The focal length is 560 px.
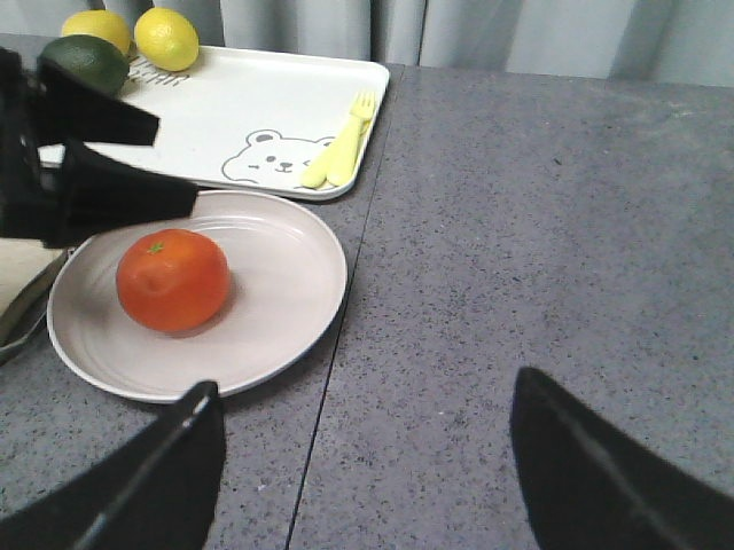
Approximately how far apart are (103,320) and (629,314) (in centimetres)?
36.9

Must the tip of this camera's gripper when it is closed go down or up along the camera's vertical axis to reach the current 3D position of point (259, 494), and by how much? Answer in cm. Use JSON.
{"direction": "down", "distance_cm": 9.3}

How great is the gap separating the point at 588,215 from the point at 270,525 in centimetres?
35.4

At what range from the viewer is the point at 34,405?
34.7 cm

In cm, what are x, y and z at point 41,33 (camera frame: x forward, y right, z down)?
(75.2, -42.5, -30.2)

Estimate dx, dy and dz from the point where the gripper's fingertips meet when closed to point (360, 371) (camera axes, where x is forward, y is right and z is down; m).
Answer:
(0.249, -0.005, 0.039)

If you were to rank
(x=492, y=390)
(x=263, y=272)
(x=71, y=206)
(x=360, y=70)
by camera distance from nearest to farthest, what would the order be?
(x=71, y=206) → (x=492, y=390) → (x=263, y=272) → (x=360, y=70)

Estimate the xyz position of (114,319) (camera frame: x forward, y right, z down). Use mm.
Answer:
(399, -175, 40)

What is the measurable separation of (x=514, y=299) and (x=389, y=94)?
32.9cm

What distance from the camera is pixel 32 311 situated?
15.69 inches

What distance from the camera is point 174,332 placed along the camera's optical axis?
0.386 meters

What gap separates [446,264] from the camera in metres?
0.440

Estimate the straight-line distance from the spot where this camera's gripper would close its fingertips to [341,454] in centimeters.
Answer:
22.1

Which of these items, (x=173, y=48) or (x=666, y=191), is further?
(x=173, y=48)

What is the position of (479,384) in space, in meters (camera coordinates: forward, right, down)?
(0.358, 0.074, 0.078)

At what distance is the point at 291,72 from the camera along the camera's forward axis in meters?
0.673

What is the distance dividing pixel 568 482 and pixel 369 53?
0.701 metres

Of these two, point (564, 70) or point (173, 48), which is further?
point (564, 70)

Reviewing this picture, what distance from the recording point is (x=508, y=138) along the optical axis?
1.899 ft

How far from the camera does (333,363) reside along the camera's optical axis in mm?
371

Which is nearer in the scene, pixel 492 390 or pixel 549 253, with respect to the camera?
pixel 492 390

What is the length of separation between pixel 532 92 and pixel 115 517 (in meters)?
0.664

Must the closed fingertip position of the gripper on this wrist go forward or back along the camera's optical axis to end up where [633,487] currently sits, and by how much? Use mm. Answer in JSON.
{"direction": "back", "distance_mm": 45}

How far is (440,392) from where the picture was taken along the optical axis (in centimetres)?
35.4

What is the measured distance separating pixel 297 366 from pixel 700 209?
37.4 cm

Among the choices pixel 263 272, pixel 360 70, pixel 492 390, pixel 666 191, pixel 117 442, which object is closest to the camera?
pixel 117 442

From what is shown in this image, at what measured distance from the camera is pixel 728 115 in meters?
0.617
